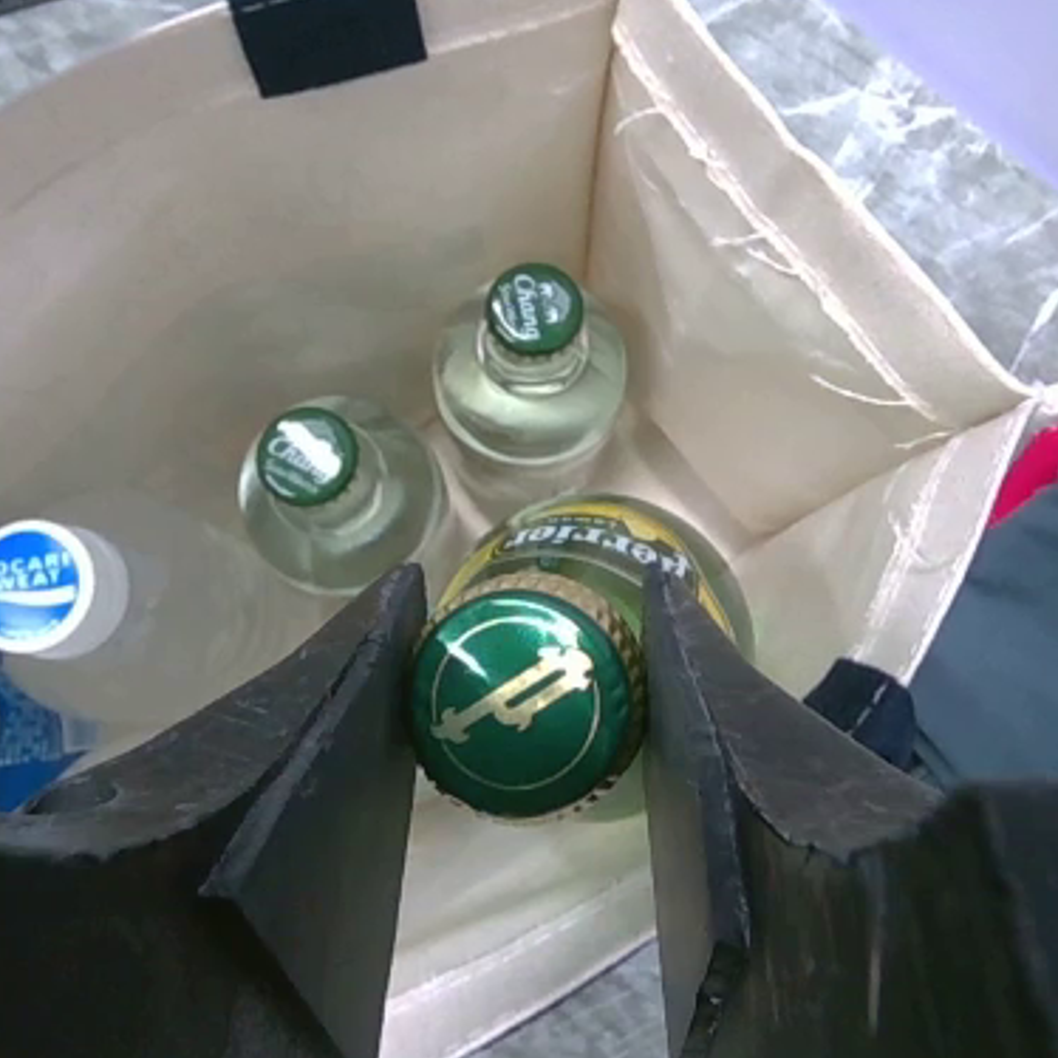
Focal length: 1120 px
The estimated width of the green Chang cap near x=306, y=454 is 0.03m.
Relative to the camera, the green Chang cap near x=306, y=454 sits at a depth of 0.29m.
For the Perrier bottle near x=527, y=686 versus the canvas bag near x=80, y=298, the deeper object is the canvas bag.
